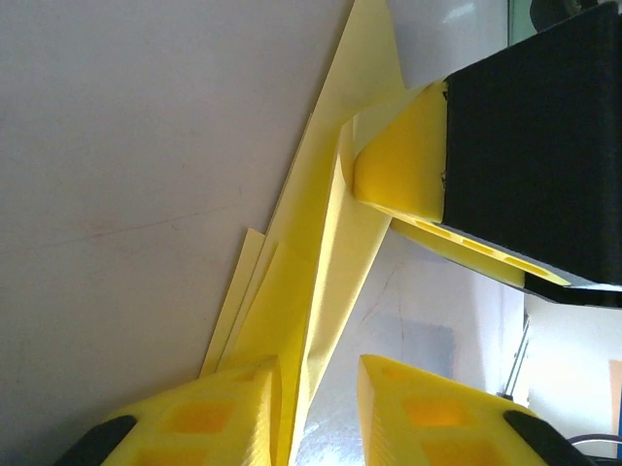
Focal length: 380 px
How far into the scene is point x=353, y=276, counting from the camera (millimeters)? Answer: approx. 134 millimeters
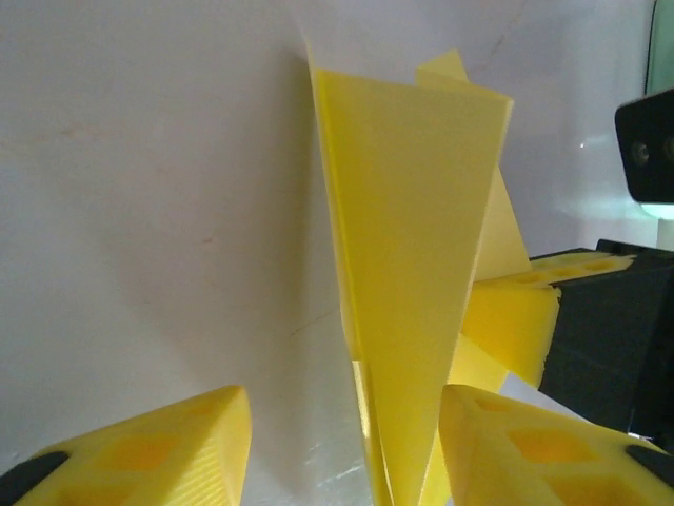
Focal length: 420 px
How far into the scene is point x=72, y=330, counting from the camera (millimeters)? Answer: approx. 96 millimeters
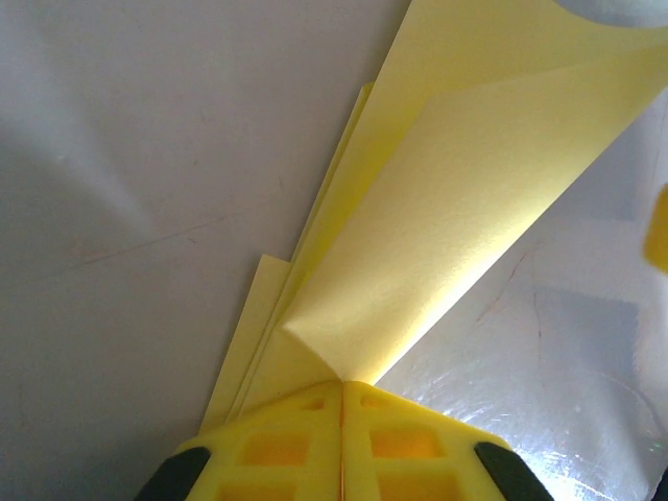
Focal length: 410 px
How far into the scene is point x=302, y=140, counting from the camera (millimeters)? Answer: approx. 84 millimeters
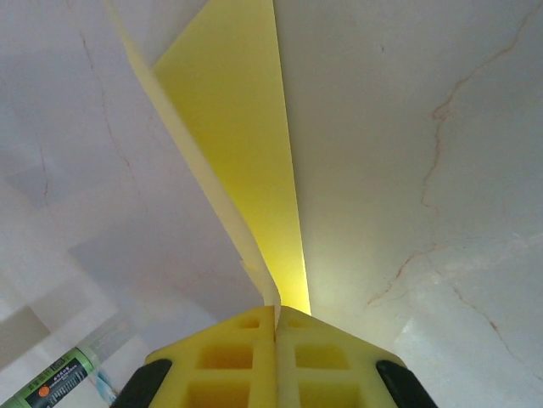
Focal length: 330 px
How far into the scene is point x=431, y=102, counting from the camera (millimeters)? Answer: approx. 93 millimeters
